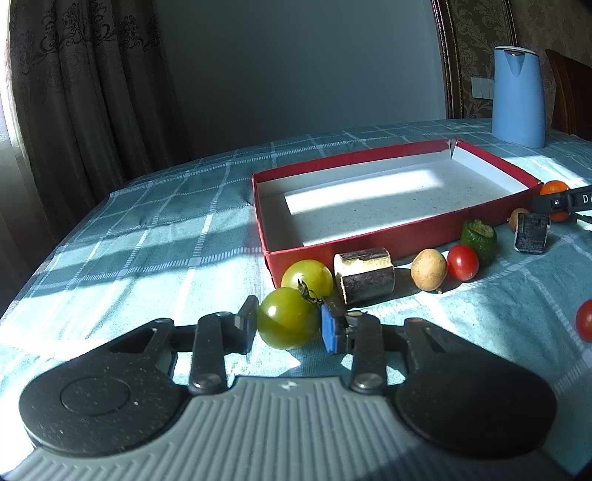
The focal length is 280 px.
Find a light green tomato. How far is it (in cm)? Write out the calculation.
Pixel: (288, 321)
Edge pixels: (262, 301), (310, 339)
Size in the image = √((310 − 262)² + (339 − 301)²) = 61 px
Real size ≈ 3.1 cm
Distance = focal length × real size / size in the image = 280 × 3.1 / 61 = 14.2 cm
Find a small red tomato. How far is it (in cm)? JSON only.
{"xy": [463, 261], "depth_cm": 16.8}
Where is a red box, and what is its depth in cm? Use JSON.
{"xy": [397, 197], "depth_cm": 29.6}
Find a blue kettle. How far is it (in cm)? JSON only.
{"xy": [508, 121], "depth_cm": 42.9}
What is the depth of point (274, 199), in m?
0.34
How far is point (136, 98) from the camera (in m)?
0.95
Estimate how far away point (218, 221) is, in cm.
32.0
